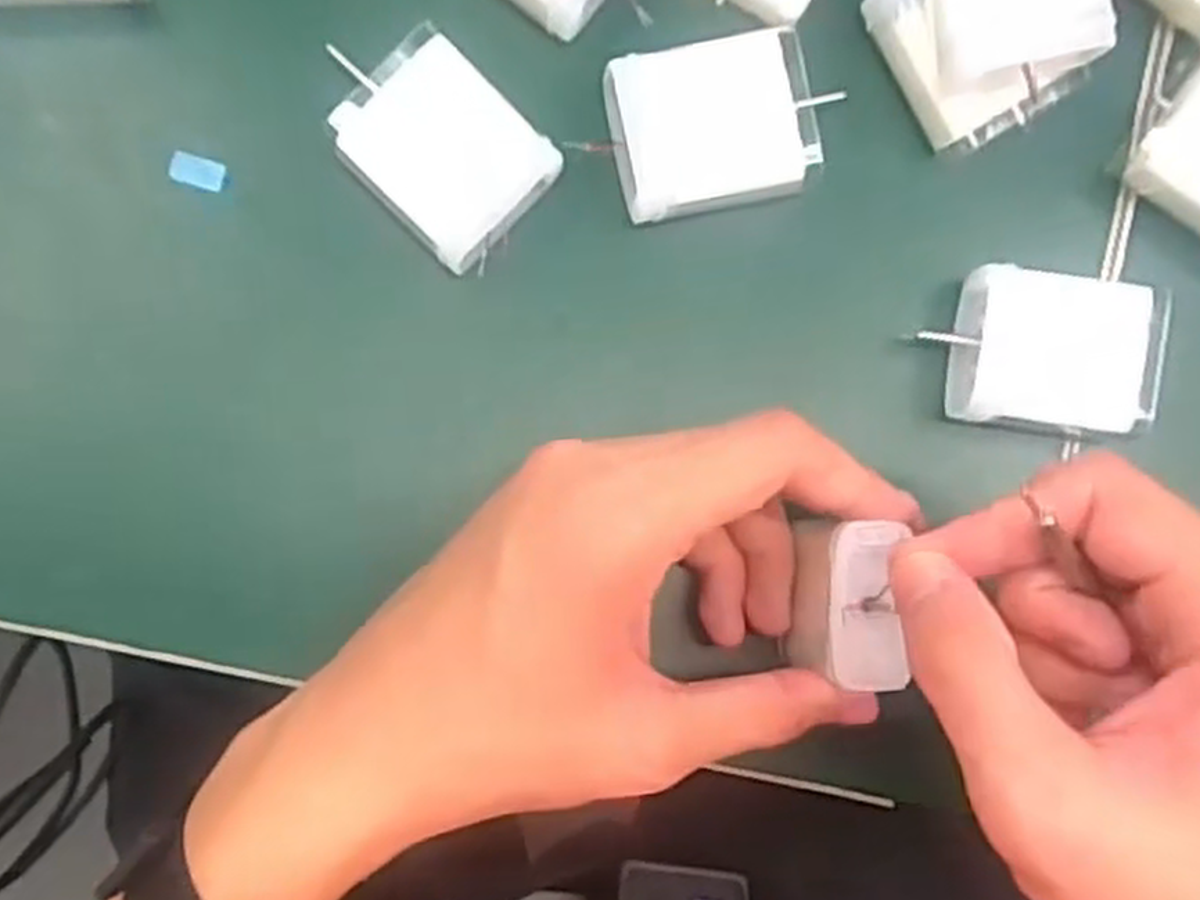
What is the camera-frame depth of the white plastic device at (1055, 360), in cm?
30.3
